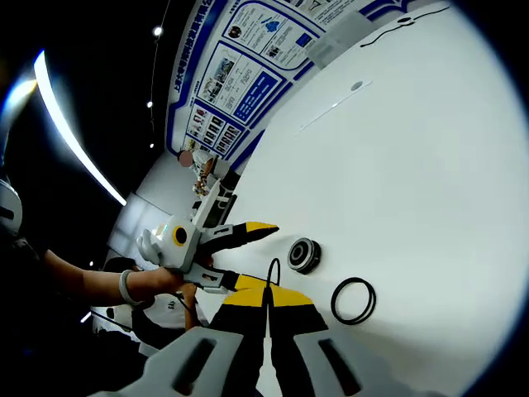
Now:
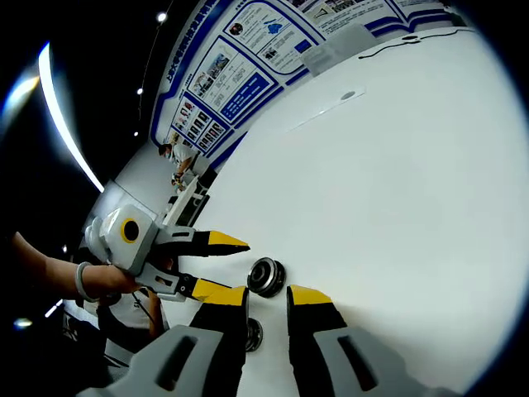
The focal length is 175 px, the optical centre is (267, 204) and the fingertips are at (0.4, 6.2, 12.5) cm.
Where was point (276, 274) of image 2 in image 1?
[313, 252]
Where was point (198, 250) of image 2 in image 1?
[238, 240]
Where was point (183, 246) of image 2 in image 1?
[224, 239]
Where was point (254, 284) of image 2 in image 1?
[293, 262]
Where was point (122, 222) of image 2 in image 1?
[173, 230]
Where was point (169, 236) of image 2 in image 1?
[211, 234]
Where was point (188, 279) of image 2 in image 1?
[231, 274]
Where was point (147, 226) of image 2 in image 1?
[192, 230]
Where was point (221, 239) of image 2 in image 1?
[256, 226]
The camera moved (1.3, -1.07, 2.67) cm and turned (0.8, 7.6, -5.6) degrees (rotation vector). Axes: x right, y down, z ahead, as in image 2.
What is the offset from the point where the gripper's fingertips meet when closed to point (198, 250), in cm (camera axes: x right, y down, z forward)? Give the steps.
Match in image 1: (238, 240)
Lens distortion: too large to triangulate
Estimated depth: about 19.0 cm
Right of the camera: about -8.1 cm
Down from the camera: about 5.3 cm
From the fingertips = (right, down, depth) - fingertips = (-8.1, 5.3, 19.0) - (0.4, 6.2, 12.5) = (-8.5, -0.9, 6.5) cm
Is that point where the fingertips would close? no
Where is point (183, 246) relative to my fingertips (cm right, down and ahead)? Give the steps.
Match in image 1: (224, 239)
Lens distortion: too large to triangulate
Estimated depth: about 18.9 cm
Right of the camera: about -10.2 cm
Down from the camera: about 5.0 cm
From the fingertips = (right, down, depth) - fingertips = (-10.2, 5.0, 18.9) - (0.4, 6.2, 12.5) = (-10.6, -1.2, 6.4) cm
Is that point where the fingertips would close? no
